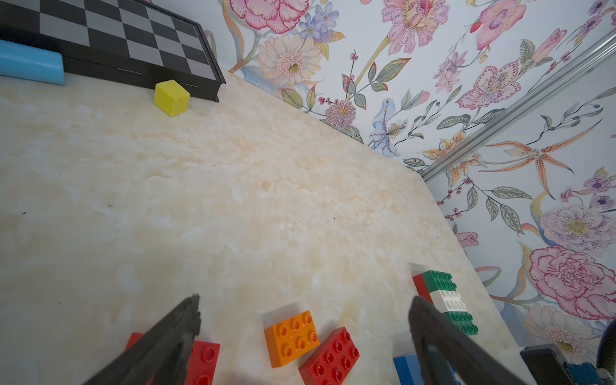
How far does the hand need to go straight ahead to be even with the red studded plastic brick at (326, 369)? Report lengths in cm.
5.1cm.

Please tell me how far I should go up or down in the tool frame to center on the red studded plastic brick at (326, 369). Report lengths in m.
The gripper should go 0.156m down.

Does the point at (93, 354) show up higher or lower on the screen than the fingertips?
In the picture, the point at (93, 354) appears lower than the fingertips.

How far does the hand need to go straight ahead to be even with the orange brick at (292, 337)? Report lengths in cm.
6.4cm.

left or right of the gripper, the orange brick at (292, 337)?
For the orange brick at (292, 337), it's left.

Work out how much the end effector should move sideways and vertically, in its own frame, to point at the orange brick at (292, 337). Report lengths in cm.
You'd move 1.3cm left and 12.9cm down.

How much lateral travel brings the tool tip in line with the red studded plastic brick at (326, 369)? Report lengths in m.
Estimate: 0.020m right.

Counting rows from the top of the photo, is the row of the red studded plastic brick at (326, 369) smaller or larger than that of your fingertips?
The row number is larger for the red studded plastic brick at (326, 369).

